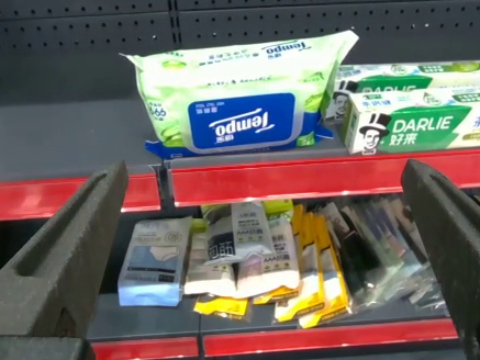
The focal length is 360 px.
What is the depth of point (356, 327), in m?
0.804
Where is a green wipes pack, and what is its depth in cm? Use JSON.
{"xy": [234, 97], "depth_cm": 32.2}
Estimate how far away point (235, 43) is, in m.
0.571
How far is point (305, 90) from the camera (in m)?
0.333
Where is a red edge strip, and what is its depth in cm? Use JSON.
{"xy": [425, 330], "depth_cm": 87.7}
